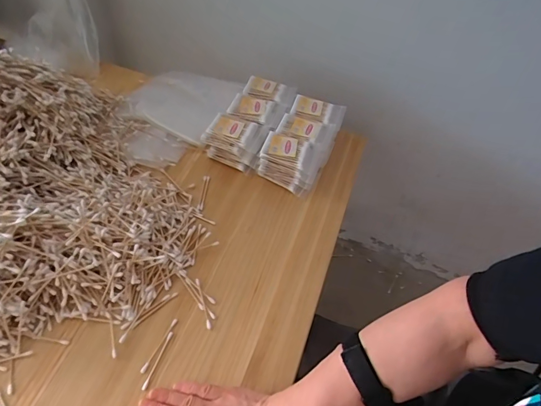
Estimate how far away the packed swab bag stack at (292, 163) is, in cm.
60.1
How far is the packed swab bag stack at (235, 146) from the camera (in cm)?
62.1
